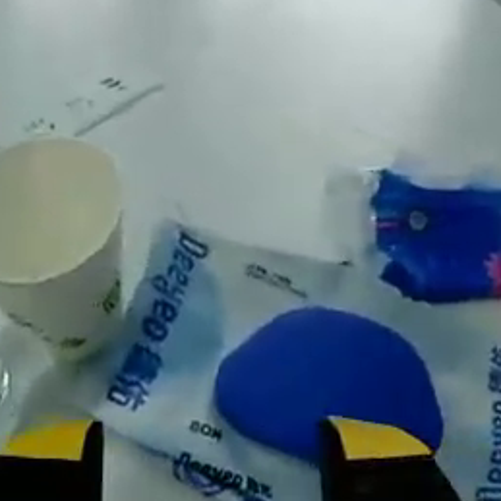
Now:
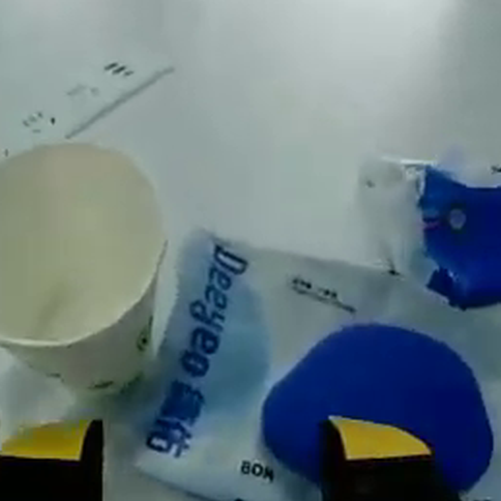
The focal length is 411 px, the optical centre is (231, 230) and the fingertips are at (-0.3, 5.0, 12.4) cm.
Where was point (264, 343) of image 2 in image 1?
[219, 317]
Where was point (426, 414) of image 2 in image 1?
[375, 397]
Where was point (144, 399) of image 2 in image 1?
[108, 357]
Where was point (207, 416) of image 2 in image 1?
[164, 378]
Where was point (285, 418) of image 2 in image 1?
[236, 387]
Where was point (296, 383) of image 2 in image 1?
[249, 356]
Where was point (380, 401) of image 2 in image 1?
[330, 381]
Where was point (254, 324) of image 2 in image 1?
[211, 300]
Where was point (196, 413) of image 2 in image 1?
[153, 373]
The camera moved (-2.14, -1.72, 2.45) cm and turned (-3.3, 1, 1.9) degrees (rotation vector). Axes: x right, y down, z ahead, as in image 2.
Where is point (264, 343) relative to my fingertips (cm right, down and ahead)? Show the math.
In image 1: (219, 317)
Lens distortion: small
Without the rotation = (219, 317) rotated by (3.3, -1, -1.9) degrees = (214, 293)
Parallax in x = 214 − 264 = -50 px
Pixels from centre = 214 − 231 = -17 px
Depth = (focal length × move right − pixels from centre × move ahead) / parallax = (411 × (-2.14) − (-17) × 2.45) / (-50) = (-879.54 − (-41.65)) / (-50) = -837.89 / (-50) = 16.8 cm
Right of the camera = (x − centre x) × depth / focal length = (264 − 231) × 16.8 / 411 = 1.3 cm
Down from the camera = (y − centre y) × depth / focal length = (343 − 230) × 16.8 / 411 = 4.6 cm
From the fingertips = (right, down, depth) − fingertips = (1.3, 4.6, 16.8) − (-0.3, 5.0, 12.4) = (1.6, -0.4, 4.4) cm
Between the fingers? no
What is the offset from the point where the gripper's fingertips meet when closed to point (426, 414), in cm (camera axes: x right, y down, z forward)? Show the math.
In image 1: (375, 397)
Lens distortion: too large to triangulate
Estimated depth ≈ 15.2 cm
Right of the camera ≈ 8.6 cm
Down from the camera ≈ 8.0 cm
From the fingertips = (right, down, depth) − fingertips = (8.6, 8.0, 15.2) − (-0.3, 5.0, 12.4) = (8.9, 3.0, 2.8) cm
Between the fingers? no
